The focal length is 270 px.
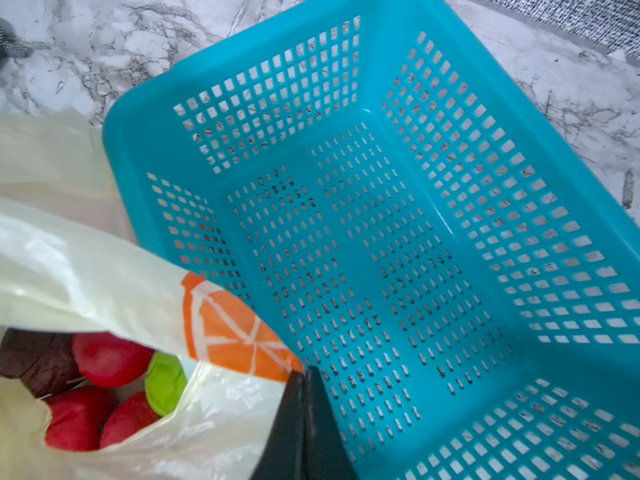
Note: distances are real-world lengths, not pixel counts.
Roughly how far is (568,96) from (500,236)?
222 mm

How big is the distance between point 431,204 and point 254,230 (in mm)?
180

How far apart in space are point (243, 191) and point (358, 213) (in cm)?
12.0

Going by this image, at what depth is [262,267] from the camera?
0.851 ft

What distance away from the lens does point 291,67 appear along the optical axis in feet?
0.72

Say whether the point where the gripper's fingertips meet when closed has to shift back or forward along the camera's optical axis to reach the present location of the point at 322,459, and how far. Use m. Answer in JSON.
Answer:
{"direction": "back", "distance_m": 0.036}

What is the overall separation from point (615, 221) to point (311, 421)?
204mm

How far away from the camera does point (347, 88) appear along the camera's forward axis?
268 millimetres

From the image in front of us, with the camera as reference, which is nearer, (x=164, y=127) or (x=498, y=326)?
(x=164, y=127)

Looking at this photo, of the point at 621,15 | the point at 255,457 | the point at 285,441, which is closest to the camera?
the point at 285,441

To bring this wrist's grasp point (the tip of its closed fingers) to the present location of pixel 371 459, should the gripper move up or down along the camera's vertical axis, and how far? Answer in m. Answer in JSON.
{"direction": "down", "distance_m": 0.118}

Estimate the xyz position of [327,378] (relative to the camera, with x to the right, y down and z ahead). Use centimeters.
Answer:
(0.6, 11.3, 23.8)

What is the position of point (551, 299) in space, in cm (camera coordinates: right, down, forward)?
(17.5, 4.2, 21.4)

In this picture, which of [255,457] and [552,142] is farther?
[552,142]

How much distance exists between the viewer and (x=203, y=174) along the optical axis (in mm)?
251

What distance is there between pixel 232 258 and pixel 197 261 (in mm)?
52

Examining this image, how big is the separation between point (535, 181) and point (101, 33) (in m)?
0.51

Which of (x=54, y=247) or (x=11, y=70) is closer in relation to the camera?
(x=54, y=247)

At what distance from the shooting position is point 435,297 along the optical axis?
25.7 centimetres

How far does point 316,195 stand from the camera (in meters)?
0.28

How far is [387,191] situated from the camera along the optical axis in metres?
0.28

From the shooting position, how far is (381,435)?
23.0cm

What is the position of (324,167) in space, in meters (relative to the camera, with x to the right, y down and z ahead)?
(0.004, -0.072, 0.284)

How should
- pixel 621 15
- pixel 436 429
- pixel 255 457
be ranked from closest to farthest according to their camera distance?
1. pixel 255 457
2. pixel 436 429
3. pixel 621 15

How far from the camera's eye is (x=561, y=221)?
186mm

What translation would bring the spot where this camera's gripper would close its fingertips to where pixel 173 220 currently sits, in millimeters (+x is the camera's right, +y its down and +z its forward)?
(-103, -63, 94)

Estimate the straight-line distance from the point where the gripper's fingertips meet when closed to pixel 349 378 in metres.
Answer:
0.16
